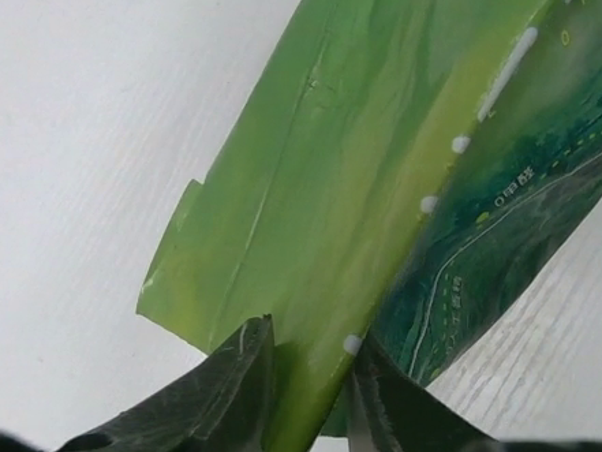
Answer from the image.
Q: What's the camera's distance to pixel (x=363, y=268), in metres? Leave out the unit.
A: 0.125
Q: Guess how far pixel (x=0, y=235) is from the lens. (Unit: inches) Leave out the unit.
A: 13.2
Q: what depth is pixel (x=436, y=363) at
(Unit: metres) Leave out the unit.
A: 0.194
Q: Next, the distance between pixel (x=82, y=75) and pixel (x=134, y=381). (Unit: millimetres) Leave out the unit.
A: 168
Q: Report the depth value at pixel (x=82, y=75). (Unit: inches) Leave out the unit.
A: 12.9
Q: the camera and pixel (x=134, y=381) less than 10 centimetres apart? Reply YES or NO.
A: NO
